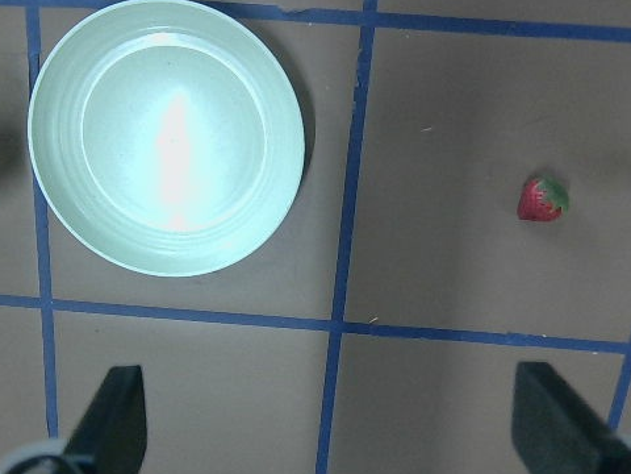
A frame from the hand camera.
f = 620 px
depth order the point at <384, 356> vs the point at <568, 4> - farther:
the point at <384, 356>
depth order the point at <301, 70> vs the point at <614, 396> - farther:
the point at <614, 396>
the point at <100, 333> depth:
49.8 cm
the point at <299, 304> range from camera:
49.1 cm
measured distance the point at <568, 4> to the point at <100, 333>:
42.7 cm
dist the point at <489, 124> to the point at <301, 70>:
14.0 cm
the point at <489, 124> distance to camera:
44.6 cm
